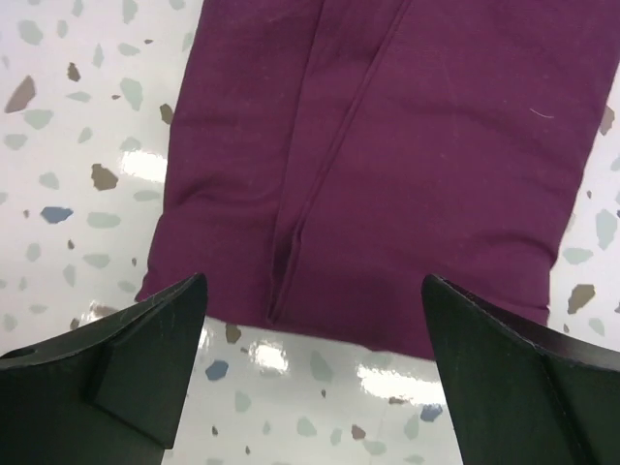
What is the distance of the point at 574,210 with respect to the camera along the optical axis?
0.255m

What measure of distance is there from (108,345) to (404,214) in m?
0.168

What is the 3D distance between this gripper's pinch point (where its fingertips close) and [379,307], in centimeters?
7.3

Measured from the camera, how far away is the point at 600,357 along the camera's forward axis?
68mm

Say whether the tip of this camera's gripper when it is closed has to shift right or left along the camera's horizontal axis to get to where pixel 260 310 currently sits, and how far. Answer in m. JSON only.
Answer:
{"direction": "left", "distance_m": 0.030}

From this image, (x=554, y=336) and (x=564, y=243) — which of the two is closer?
(x=554, y=336)

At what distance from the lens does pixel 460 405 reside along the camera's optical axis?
0.111 meters

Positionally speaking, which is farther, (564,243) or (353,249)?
(564,243)

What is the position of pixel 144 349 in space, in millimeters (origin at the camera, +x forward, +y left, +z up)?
(96, 44, -28)

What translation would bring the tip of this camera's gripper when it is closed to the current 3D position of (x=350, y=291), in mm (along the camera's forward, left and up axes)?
(60, -19, -11)

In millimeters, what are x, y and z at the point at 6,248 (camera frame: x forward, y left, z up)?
(240, 199, -6)

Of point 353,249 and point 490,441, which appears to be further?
point 353,249

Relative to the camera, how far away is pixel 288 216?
21.2 cm

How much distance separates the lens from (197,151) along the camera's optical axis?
0.718 ft

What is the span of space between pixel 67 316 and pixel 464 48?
29.2 centimetres

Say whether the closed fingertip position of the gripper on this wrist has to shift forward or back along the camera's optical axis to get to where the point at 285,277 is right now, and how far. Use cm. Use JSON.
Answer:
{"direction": "forward", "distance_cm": 5.9}

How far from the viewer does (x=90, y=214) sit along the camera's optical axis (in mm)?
242

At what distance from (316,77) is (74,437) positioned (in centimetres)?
19.7

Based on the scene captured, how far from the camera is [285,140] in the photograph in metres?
0.218

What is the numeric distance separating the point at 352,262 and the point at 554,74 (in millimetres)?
162

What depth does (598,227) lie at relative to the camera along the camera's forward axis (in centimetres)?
25.6

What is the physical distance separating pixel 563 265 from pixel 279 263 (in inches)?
7.55

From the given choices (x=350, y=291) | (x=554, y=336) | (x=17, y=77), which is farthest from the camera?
(x=17, y=77)

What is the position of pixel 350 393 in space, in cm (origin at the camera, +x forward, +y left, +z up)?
(24.9, -2.1, -10.2)

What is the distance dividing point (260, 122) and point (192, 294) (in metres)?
0.123

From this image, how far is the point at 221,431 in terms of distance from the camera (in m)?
0.246

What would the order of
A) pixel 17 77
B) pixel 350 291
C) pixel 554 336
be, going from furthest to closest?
pixel 17 77 > pixel 350 291 > pixel 554 336
